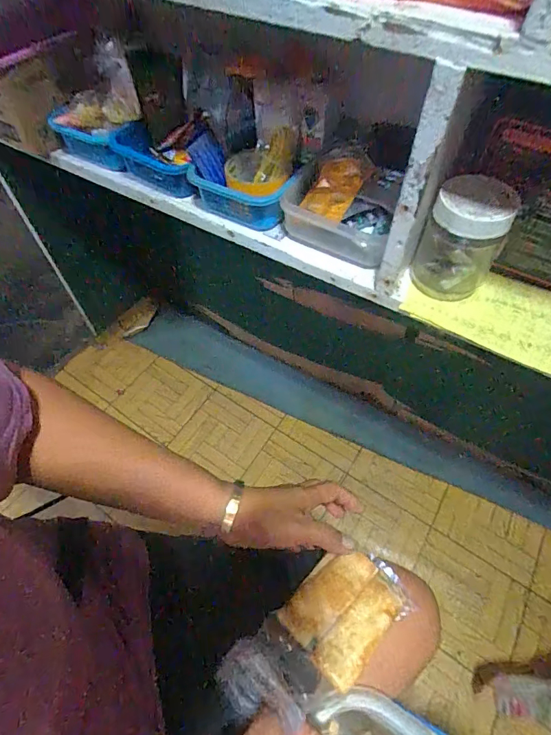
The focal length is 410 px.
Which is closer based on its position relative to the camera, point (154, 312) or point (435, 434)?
point (435, 434)

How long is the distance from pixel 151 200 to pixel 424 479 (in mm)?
852

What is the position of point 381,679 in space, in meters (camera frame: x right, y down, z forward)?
(0.097, 0.285, 0.370)

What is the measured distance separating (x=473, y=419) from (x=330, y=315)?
0.439 meters

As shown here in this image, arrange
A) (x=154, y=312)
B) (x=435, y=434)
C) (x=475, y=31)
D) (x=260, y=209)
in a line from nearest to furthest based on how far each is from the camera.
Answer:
(x=475, y=31) → (x=260, y=209) → (x=435, y=434) → (x=154, y=312)

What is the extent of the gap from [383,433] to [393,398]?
103 millimetres

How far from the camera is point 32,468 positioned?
319 mm

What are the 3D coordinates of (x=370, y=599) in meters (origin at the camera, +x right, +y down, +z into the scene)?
(0.085, 0.208, 0.363)

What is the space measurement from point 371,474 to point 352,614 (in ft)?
2.119

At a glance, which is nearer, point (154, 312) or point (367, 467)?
point (367, 467)

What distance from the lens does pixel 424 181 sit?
330 mm

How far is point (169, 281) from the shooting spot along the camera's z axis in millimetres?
1060

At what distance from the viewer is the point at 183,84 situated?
516 millimetres

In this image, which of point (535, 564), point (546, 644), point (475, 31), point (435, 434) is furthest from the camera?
point (435, 434)

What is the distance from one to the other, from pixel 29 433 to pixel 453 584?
34.89 inches

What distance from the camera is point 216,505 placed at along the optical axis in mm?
341

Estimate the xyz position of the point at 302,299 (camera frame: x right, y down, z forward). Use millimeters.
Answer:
(64, -162, 957)

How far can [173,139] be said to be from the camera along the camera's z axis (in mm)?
566

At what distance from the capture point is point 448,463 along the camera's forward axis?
1018 mm

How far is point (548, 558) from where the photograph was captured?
0.876 meters

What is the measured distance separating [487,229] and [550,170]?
2.86 inches

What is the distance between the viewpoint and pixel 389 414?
107.5 cm
